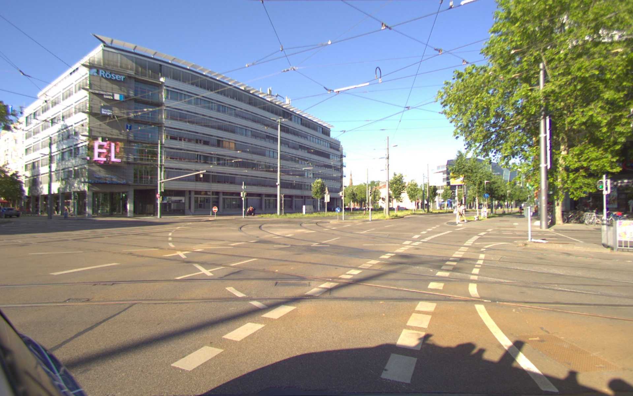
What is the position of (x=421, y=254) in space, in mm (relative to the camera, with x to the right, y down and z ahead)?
(3259, 1659, 9764)

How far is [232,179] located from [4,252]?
5344 centimetres

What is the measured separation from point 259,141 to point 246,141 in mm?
3956

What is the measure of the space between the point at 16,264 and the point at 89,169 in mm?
46555

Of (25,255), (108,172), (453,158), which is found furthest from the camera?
(108,172)

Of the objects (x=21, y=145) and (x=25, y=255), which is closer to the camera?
(x=25, y=255)

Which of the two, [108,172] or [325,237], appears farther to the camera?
[108,172]

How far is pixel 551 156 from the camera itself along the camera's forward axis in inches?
968

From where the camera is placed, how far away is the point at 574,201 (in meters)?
47.0

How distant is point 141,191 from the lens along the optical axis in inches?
2241

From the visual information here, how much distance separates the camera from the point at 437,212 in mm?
66749

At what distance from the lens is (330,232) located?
1794cm

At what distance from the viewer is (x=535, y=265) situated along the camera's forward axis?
25.8 feet

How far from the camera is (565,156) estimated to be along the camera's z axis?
2284cm

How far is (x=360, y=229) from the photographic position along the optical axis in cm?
2000

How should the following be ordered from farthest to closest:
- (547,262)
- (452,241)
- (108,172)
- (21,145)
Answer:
(21,145)
(108,172)
(452,241)
(547,262)

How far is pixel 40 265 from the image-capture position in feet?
27.0

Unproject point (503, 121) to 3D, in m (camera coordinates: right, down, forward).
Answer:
(17.00, -6.47, 29.17)

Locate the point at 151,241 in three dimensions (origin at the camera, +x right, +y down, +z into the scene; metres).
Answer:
(-6.95, 1.88, 14.32)

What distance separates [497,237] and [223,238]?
1214cm

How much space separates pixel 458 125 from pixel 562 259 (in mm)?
27217

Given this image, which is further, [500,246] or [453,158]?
[453,158]

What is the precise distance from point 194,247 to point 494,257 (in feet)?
31.5
